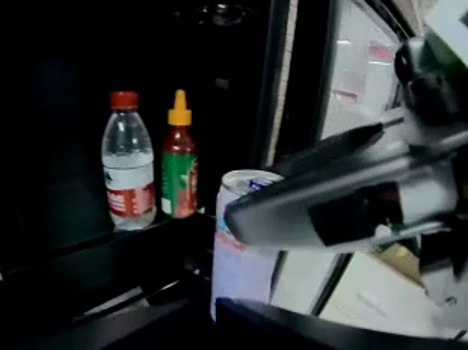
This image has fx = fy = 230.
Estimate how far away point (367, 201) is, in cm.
7.5
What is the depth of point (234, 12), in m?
0.21
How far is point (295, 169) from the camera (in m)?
0.16
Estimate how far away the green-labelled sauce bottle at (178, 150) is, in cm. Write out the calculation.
Actual span ≈ 17.6 cm
Opposite edges: (178, 89), (178, 217)
Span in pixels = 217 − 89 = 128 px
Depth = focal length × actual span / span in pixels = 230 × 17.6 / 128 = 31.6 cm
